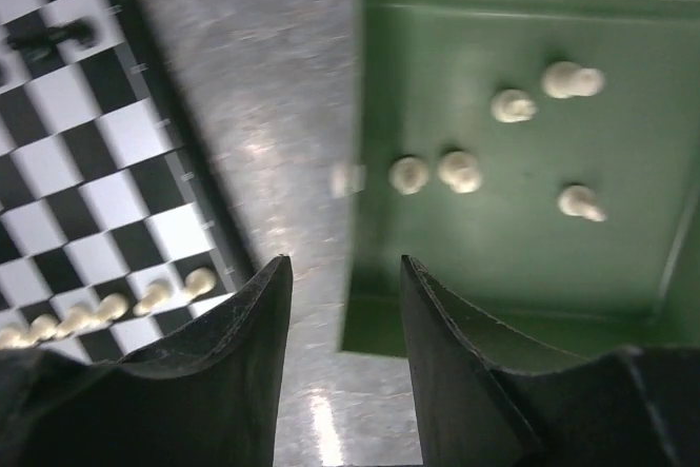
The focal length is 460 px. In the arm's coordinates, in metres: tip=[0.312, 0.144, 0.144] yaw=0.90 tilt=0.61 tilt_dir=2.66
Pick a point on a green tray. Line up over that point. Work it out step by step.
Green tray: pixel (679, 142)
Where the gripper would land: (374, 183)
Gap right in the picture ≈ 0.168 m
Gap up in the picture ≈ 0.027 m
Picture right, in the arm's axes = (cos(yaw), sin(yaw)) = (cos(0.90), sin(0.90)) = (0.622, 0.783)
Picture up, in the arm's axes = (-sin(yaw), cos(yaw)) = (-0.783, 0.622)
Move = gap right × picture right + gap up × picture up = 0.168 × (0.622, 0.783) + 0.027 × (-0.783, 0.622) = (0.083, 0.148) m
Goal = tip + move = (0.312, 0.144) + (0.083, 0.148) = (0.395, 0.292) m
Distance to move = √(0.083² + 0.148²) = 0.170 m
Lined up before moving (within 0.02 m)? 0.170 ≥ 0.02, so no
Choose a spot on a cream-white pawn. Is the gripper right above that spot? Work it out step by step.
Cream-white pawn: pixel (158, 293)
Where the gripper would land: (374, 183)
Gap right in the picture ≈ -0.138 m
Gap up in the picture ≈ -0.072 m
Picture right, in the arm's axes = (cos(yaw), sin(yaw)) = (cos(0.90), sin(0.90)) = (0.622, 0.783)
Picture up, in the arm's axes = (-sin(yaw), cos(yaw)) = (-0.783, 0.622)
Move = gap right × picture right + gap up × picture up = -0.138 × (0.622, 0.783) + (-0.072) × (-0.783, 0.622) = (-0.029, -0.153) m
Goal = tip + move = (0.312, 0.144) + (-0.029, -0.153) = (0.283, -0.009) m
Distance to move = √((-0.029)² + (-0.153)²) = 0.156 m
Lined up (within 0.02 m)? 0.156 ≥ 0.02, so no
